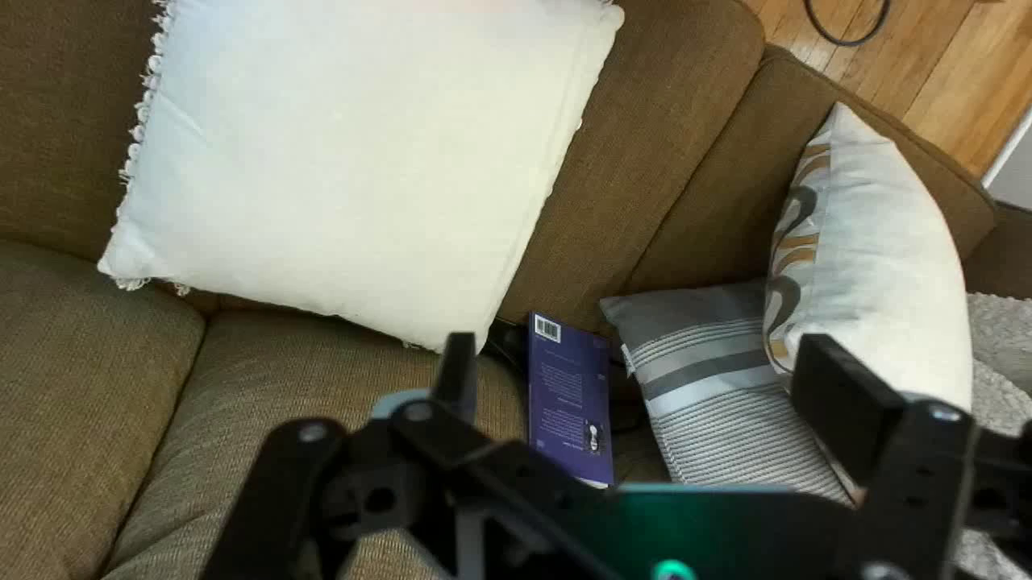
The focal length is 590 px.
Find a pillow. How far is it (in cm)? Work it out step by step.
Pixel: (355, 162)
Endpoints: (142, 100), (554, 182)
Size in the image = √((554 - 142)² + (182 - 100)²) = 420 px
Physical size ≈ 42.8 cm
Distance = focal length · physical size / size in the image = 590 · 42.8 / 420 = 60.1 cm
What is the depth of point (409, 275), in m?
0.691
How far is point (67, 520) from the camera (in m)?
0.540
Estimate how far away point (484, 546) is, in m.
0.100
